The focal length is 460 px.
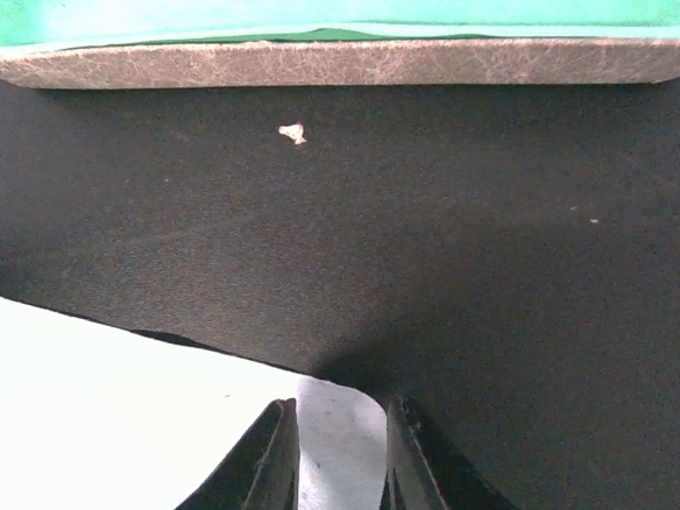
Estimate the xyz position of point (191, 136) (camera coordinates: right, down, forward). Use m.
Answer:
(-0.036, -0.028, 0.109)

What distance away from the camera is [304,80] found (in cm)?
10.1

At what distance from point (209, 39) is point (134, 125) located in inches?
1.35

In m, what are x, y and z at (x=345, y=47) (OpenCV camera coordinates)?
(0.001, -0.039, 0.087)

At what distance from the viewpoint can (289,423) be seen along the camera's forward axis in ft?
0.29

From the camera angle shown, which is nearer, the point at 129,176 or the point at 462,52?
the point at 462,52

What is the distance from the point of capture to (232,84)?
0.10 m

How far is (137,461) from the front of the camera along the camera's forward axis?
0.11m

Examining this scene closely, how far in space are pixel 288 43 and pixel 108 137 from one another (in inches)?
2.16

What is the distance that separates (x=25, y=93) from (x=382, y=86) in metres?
0.09

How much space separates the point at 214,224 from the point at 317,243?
25 millimetres

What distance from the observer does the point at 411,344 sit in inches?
3.86

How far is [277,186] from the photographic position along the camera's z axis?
105 millimetres

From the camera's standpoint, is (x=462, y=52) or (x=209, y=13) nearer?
(x=462, y=52)

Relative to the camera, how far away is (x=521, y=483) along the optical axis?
93mm

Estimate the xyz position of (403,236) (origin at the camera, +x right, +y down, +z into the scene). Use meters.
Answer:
(0.014, -0.004, 0.100)

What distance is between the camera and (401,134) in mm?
102

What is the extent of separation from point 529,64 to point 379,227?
0.04 meters

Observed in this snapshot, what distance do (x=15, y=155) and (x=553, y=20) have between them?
133 mm

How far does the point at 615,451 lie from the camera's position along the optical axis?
9.0cm
